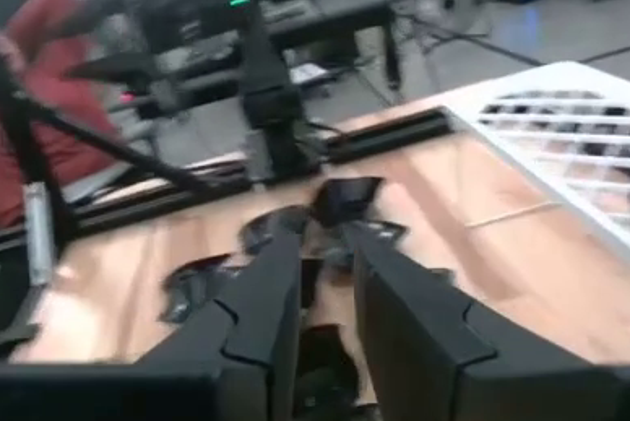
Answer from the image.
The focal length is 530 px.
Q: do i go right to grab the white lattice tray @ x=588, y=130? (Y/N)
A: Y.
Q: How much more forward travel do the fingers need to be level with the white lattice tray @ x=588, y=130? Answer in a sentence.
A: Moving straight along its axis, the tool tip reaches the level of the white lattice tray @ x=588, y=130 after 28.3 cm.
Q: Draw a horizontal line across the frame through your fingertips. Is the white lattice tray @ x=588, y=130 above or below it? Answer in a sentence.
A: In the frame, the white lattice tray @ x=588, y=130 is above the fingertips.
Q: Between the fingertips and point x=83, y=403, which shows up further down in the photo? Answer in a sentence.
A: In the photo, point x=83, y=403 appears further down.
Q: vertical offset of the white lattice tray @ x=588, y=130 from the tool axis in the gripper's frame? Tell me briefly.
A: Go 5.8 cm down.
